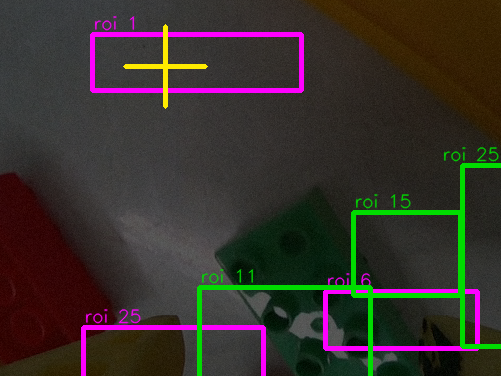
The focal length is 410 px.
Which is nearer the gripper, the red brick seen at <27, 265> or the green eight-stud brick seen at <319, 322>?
the green eight-stud brick
